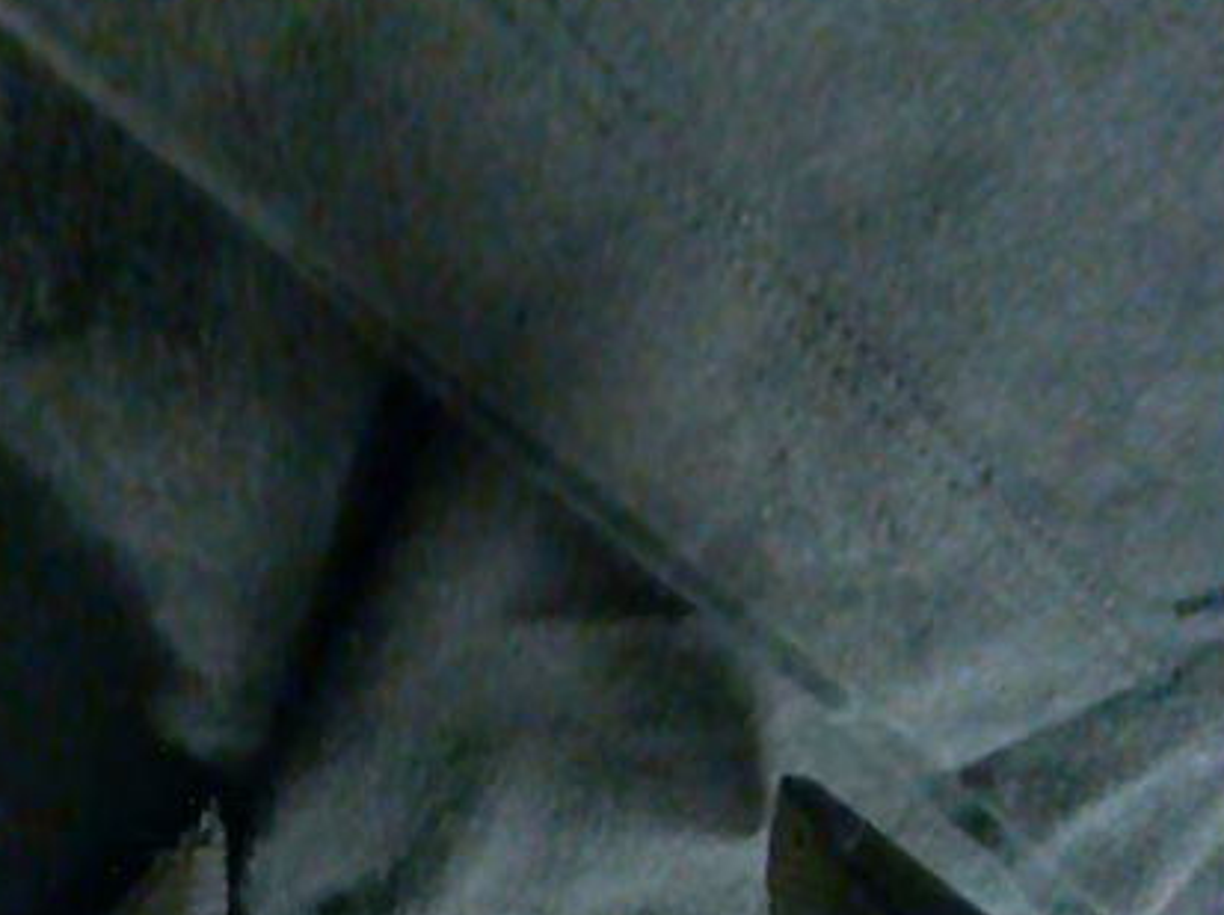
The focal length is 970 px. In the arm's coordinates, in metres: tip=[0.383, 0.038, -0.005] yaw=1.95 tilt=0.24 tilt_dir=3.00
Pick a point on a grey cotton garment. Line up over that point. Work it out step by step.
Grey cotton garment: at (899, 270)
Spot straight below the gripper: (499, 831)
Offset right in the image ≈ 0.034 m
Offset up in the image ≈ 0.055 m
Image right, in the arm's axes = (cos(yaw), sin(yaw)) = (cos(1.95), sin(1.95)) = (-0.370, 0.929)
Image up, in the arm's axes = (-sin(yaw), cos(yaw)) = (-0.929, -0.370)
Move = offset right × image right + offset up × image up = 0.034 × (-0.370, 0.929) + 0.055 × (-0.929, -0.370) = (-0.064, 0.011) m
Target = tip + move = (0.383, 0.038) + (-0.064, 0.011) = (0.319, 0.049) m
Distance to move = √((-0.064)² + 0.011²) = 0.065 m
Lined up before moving (within 0.02 m)? 0.065 ≥ 0.02, so no
